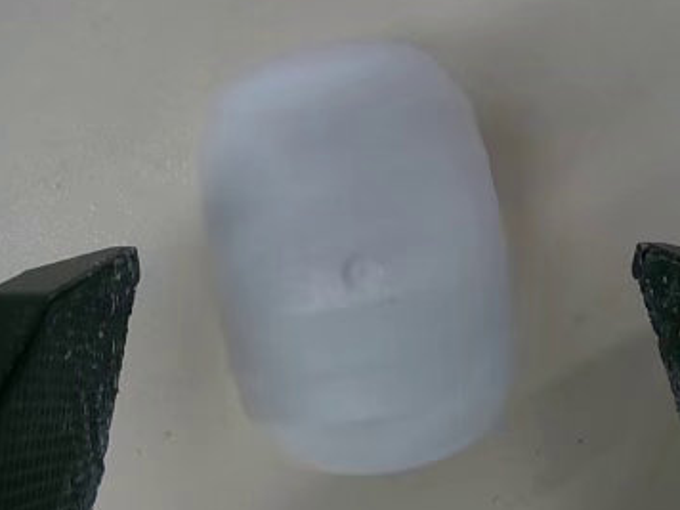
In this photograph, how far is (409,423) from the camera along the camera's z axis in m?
0.10

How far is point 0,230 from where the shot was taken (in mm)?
125

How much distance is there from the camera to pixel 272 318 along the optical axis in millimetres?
96

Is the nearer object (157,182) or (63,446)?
(63,446)

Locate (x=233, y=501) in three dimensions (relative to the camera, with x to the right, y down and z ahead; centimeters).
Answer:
(-1.5, 3.5, 10.8)

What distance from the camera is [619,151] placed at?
0.376 feet

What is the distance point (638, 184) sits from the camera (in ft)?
0.37

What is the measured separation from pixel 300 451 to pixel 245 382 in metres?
0.01

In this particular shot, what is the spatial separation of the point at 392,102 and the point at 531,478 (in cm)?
5.8

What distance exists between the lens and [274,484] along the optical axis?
10.9cm

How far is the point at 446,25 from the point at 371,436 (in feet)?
0.21

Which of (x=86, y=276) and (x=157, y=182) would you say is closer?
(x=86, y=276)

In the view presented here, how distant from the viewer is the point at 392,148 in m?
0.10

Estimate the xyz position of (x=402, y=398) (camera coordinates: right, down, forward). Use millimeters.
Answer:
(8, 18, 94)

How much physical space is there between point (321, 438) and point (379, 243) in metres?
0.03

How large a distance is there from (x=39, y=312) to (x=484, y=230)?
56 millimetres

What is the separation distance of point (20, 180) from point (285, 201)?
56mm

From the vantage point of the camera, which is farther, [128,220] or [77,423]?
[128,220]

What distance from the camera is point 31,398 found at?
0.07 m

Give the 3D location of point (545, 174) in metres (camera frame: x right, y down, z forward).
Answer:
(0.031, -0.012, 0.113)

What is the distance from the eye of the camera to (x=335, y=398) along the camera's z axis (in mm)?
94
